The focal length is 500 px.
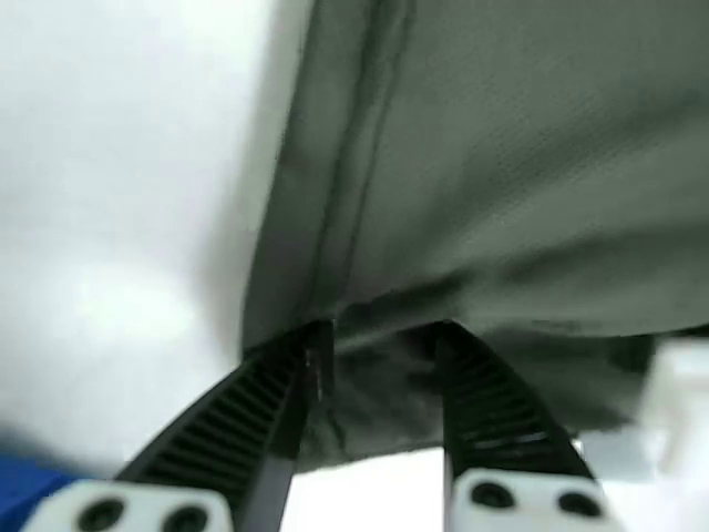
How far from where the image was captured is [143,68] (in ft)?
0.41

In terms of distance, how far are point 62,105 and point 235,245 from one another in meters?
0.06

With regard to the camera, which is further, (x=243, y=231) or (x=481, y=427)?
(x=243, y=231)

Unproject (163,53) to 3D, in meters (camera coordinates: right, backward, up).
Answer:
(-0.044, -0.125, 0.050)

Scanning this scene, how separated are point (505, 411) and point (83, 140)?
0.12 metres

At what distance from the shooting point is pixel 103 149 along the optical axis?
13.4 cm

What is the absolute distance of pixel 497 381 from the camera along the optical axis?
0.10 metres

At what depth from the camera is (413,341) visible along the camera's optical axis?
13.4 centimetres

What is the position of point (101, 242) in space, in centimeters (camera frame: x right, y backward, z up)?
(-6.9, -14.4, 0.5)

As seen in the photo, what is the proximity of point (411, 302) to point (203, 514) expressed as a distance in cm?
7.1

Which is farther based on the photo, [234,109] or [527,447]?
[234,109]

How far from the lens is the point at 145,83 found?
0.417 ft

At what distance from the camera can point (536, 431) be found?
3.56 inches

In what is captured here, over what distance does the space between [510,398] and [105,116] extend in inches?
4.63

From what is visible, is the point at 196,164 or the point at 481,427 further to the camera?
the point at 196,164

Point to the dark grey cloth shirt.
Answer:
(499,166)

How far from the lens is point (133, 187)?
0.14 metres

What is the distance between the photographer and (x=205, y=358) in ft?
0.52
